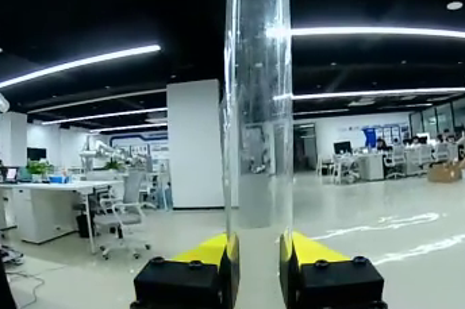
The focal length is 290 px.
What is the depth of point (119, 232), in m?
2.61
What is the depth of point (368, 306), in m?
0.07
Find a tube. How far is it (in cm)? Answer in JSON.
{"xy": [256, 108], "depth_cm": 9.8}
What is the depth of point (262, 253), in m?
0.10
